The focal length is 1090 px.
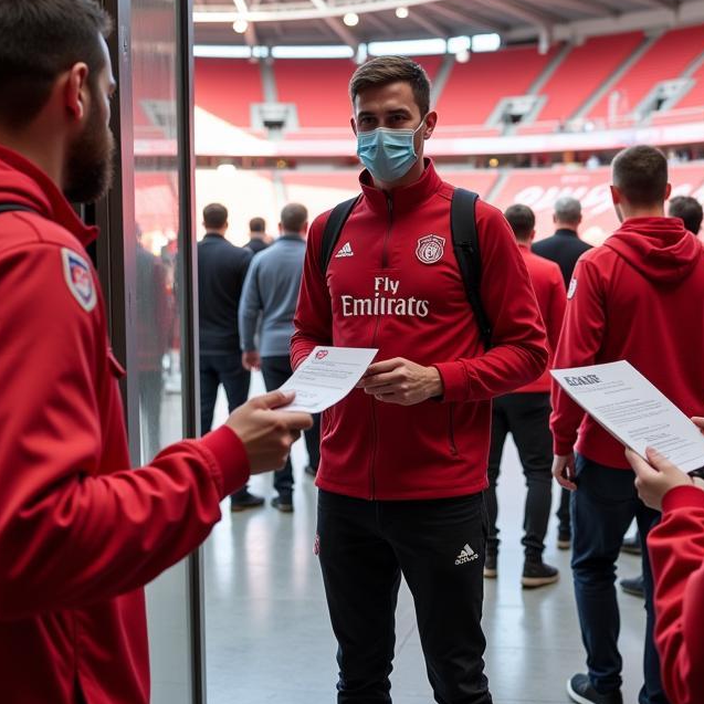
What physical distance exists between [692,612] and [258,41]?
94.6 feet

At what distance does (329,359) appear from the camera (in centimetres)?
212

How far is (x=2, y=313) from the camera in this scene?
112cm

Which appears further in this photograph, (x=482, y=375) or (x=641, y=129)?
(x=641, y=129)

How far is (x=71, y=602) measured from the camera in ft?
3.79

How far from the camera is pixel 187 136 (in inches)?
122

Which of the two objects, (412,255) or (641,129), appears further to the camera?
(641,129)

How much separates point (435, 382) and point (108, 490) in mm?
1308

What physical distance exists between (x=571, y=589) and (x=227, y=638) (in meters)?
1.78

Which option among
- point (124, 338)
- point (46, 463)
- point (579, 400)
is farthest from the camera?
point (124, 338)

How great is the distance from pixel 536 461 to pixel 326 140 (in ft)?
77.6

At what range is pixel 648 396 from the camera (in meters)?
1.67

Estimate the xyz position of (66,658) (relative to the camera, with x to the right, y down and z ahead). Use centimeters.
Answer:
(-33, 35, 124)

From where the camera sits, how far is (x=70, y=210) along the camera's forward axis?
1.36 m

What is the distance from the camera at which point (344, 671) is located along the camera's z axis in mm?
2655

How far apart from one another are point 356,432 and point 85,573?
56.2 inches

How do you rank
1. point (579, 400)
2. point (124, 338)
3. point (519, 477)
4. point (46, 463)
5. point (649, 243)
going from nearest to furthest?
point (46, 463), point (579, 400), point (124, 338), point (649, 243), point (519, 477)

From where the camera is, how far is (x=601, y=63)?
25872 mm

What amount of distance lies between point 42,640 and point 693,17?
25.2 meters

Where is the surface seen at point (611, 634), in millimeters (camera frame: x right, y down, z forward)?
(908, 989, 3735)

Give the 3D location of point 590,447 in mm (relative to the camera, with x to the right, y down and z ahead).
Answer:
(777, 309, 3509)

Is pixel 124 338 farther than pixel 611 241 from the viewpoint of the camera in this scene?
No

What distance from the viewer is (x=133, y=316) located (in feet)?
8.12
